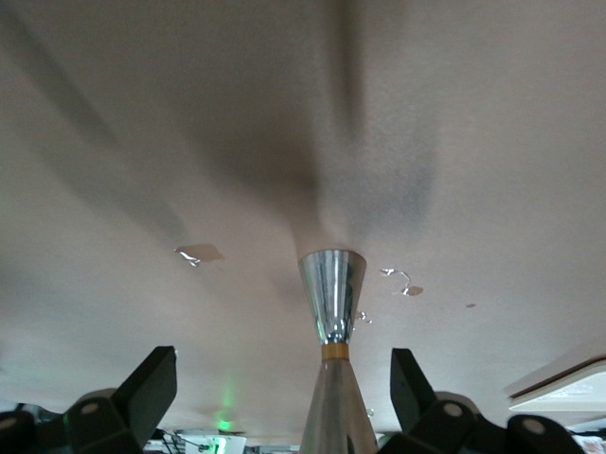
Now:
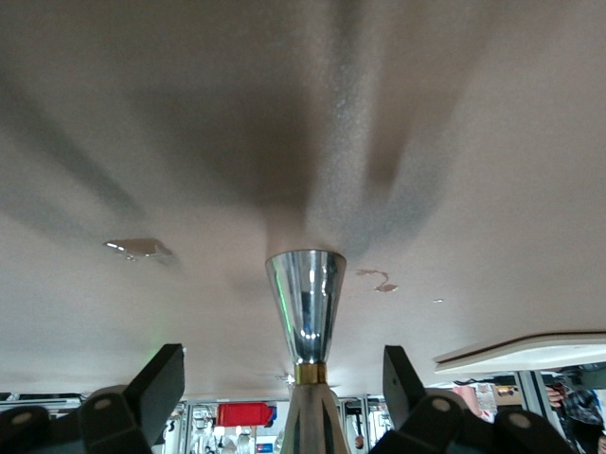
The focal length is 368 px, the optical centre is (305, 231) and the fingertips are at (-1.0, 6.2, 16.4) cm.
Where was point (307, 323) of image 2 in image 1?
[330, 307]
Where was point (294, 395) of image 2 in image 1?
[322, 372]
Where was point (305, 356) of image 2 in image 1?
[330, 337]
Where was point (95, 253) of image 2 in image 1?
[169, 261]
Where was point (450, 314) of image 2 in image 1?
[491, 324]
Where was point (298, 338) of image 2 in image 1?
[324, 324]
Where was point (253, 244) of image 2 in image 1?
[284, 246]
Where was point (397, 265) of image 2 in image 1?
[414, 264]
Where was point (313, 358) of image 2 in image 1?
[337, 338]
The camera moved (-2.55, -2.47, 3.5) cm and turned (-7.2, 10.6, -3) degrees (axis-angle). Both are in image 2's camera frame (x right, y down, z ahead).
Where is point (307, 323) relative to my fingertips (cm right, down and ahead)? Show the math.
In image 1: (330, 307)
Lens distortion: small
With the camera's turn undone = (330, 307) rotated by (7.2, -10.6, 3) degrees = (259, 259)
Parallax in y = 259 - 323 = -64 px
Pixels from centre = 259 - 231 = 28 px
Depth = (focal length × move down - pixels from centre × move ahead) / parallax = (368 × (-2.47) - 28 × 3.5) / (-64) = (-908.96 - 98) / (-64) = -1006.96 / (-64) = 15.7 cm
Right of the camera = (x - centre x) × depth / focal length = (307 - 305) × 15.7 / 368 = 0.1 cm
Down from the camera = (y - centre y) × depth / focal length = (323 - 231) × 15.7 / 368 = 3.9 cm
From the fingertips = (right, down, depth) - fingertips = (0.1, 3.9, 15.7) - (-1.0, 6.2, 16.4) = (1.1, -2.3, -0.7) cm
If I closed now, would that point be between the fingertips? no
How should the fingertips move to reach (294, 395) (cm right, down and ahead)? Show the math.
In image 1: (322, 372)
Lens distortion: small
With the camera's turn undone = (322, 372) rotated by (7.2, -10.6, 3) degrees = (248, 321)
Parallax in y = 321 - 395 = -74 px
Pixels from centre = 321 - 231 = 90 px
Depth = (focal length × move down - pixels from centre × move ahead) / parallax = (368 × (-2.47) - 90 × 3.5) / (-74) = (-908.96 - 315) / (-74) = -1223.96 / (-74) = 16.5 cm
Right of the camera = (x - centre x) × depth / focal length = (294 - 305) × 16.5 / 368 = -0.5 cm
Down from the camera = (y - centre y) × depth / focal length = (395 - 231) × 16.5 / 368 = 7.4 cm
From the fingertips = (right, down, depth) - fingertips = (-0.5, 7.4, 16.5) - (-1.0, 6.2, 16.4) = (0.5, 1.2, 0.1) cm
If I closed now, would that point be between the fingertips? maybe
